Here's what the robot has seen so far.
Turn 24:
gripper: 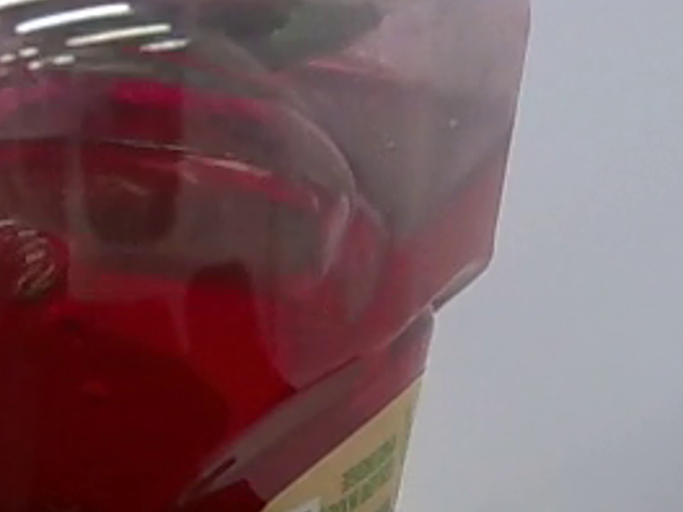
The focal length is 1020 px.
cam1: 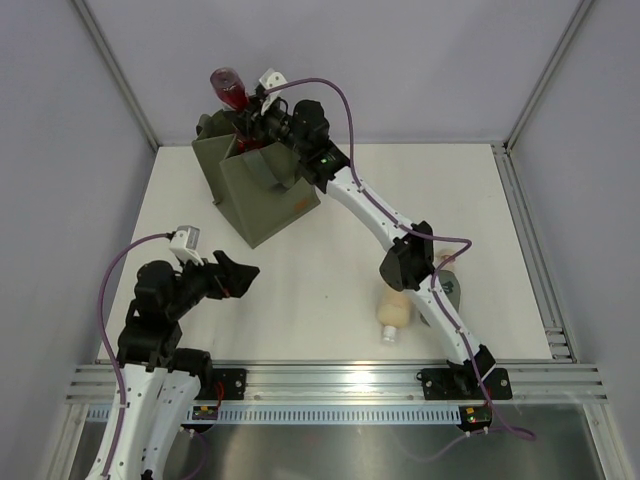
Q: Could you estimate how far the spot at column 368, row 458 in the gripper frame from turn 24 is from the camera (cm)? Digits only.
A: 8.7
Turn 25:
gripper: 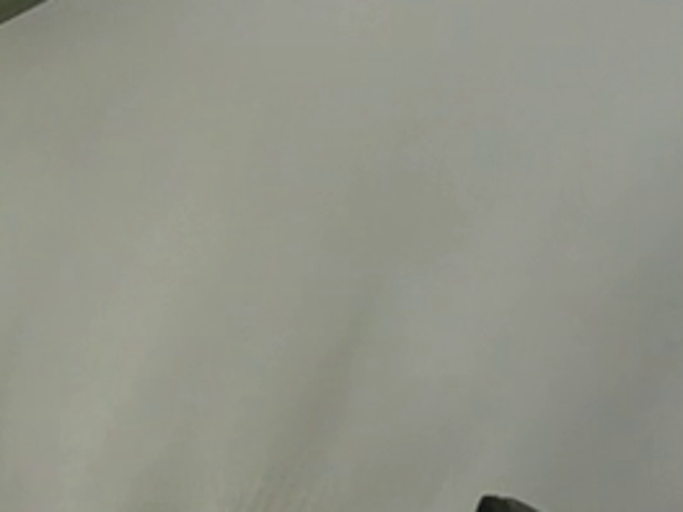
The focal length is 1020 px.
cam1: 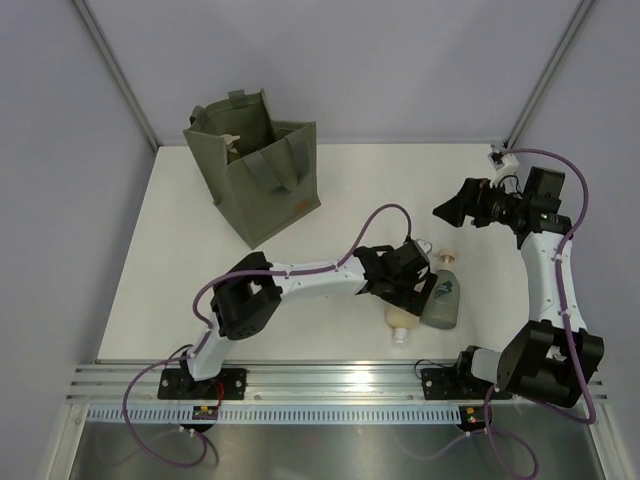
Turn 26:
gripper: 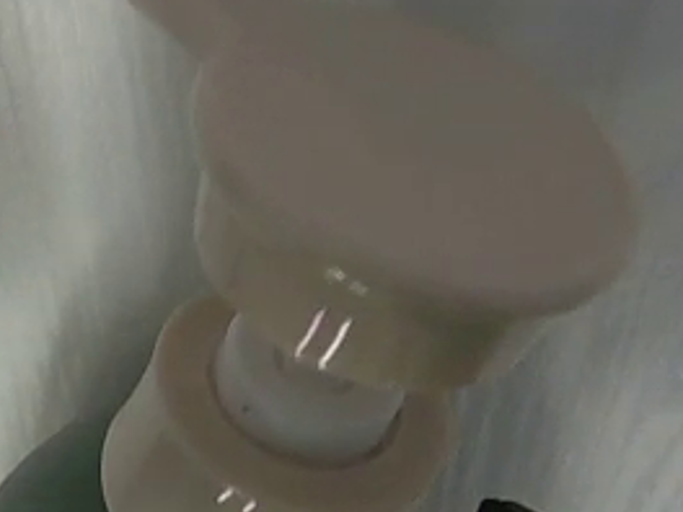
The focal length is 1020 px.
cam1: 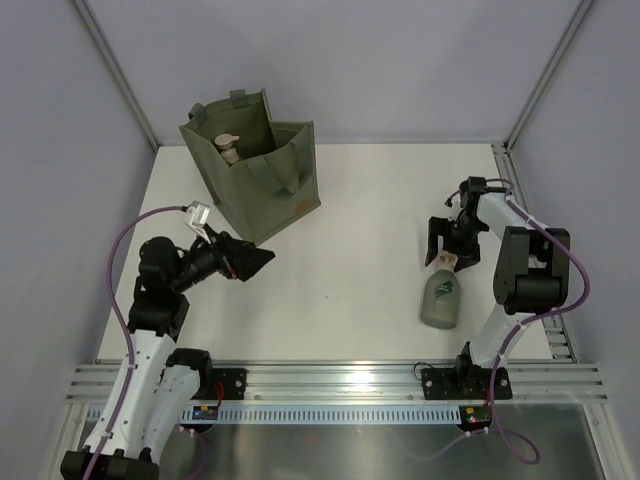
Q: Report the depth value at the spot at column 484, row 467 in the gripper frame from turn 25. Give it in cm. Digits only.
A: 35.9
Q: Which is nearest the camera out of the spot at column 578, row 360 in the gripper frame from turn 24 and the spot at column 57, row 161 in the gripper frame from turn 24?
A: spot at column 57, row 161 in the gripper frame from turn 24
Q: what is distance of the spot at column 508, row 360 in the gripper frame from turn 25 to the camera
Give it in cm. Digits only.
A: 36.9
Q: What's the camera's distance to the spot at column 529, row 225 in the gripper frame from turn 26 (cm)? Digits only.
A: 9.3
